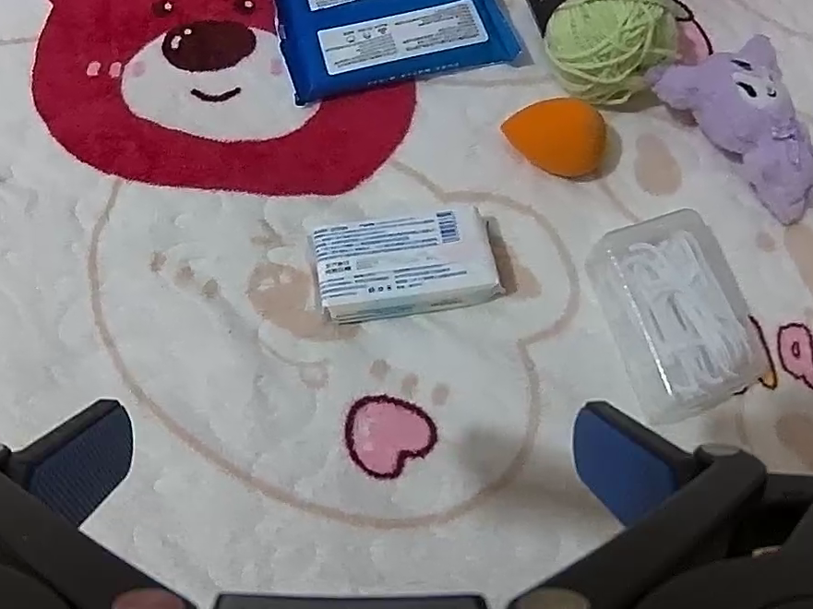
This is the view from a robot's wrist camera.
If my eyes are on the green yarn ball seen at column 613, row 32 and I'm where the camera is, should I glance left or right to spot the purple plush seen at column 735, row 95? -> right
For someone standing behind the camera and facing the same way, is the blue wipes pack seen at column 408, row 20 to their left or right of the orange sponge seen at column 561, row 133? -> left
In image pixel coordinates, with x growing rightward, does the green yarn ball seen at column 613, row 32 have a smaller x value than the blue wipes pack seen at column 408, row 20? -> no
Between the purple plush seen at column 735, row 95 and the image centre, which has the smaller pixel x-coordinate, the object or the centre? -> the centre
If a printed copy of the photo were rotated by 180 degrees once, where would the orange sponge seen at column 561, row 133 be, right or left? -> left
